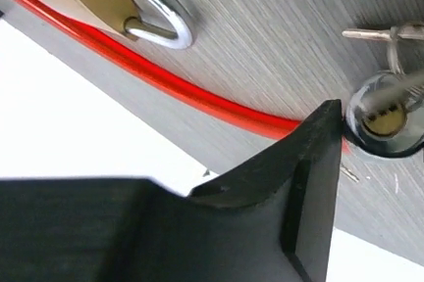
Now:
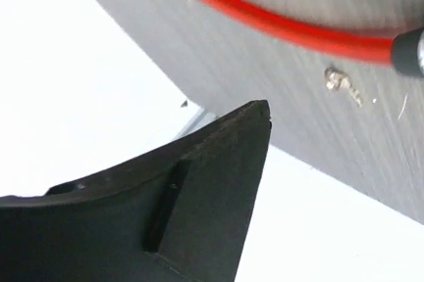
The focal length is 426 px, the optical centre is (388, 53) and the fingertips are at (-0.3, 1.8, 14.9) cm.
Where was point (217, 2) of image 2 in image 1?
[193, 100]
